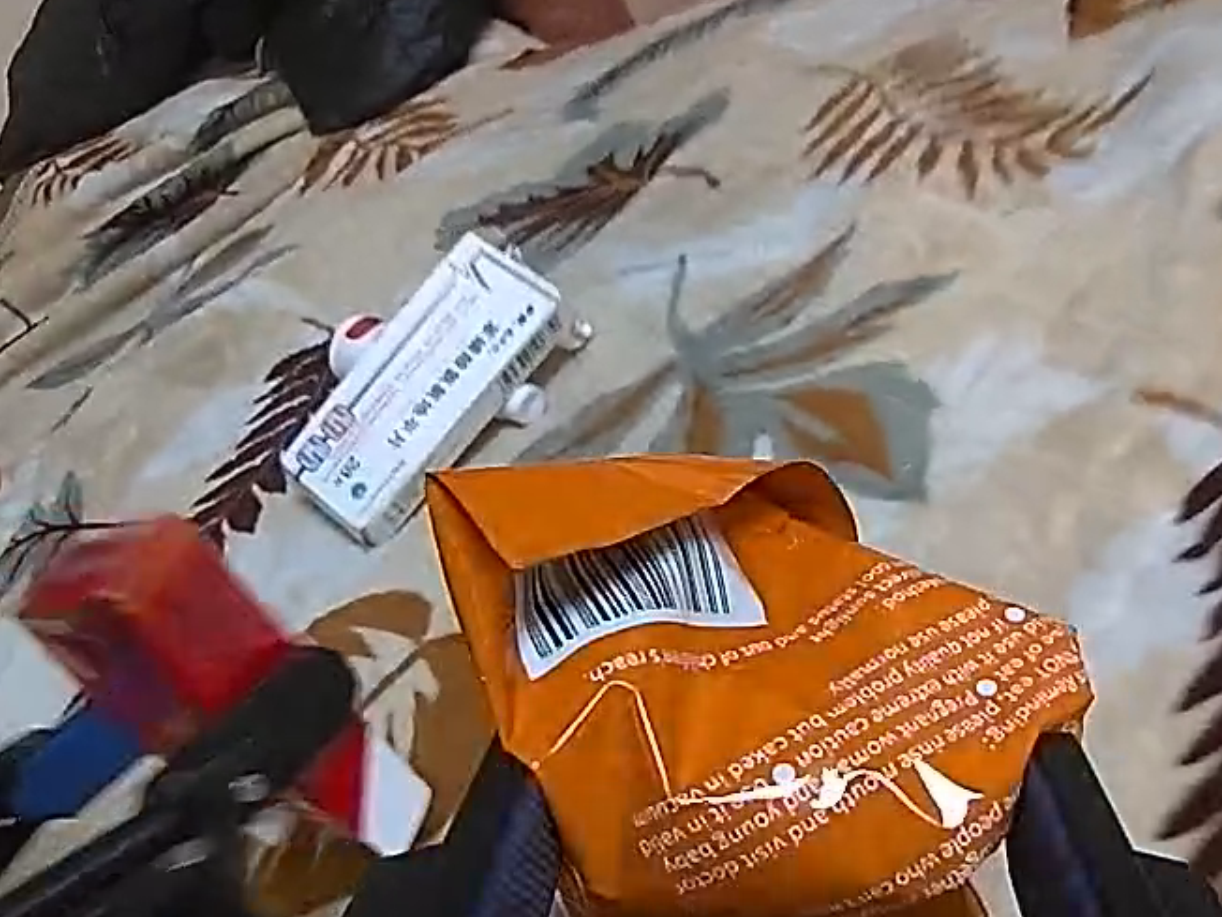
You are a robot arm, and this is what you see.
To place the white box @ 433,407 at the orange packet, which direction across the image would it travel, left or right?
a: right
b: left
a
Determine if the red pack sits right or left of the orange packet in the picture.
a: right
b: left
b
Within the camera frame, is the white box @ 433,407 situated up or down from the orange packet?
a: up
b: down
a
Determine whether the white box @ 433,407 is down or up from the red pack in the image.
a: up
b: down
a
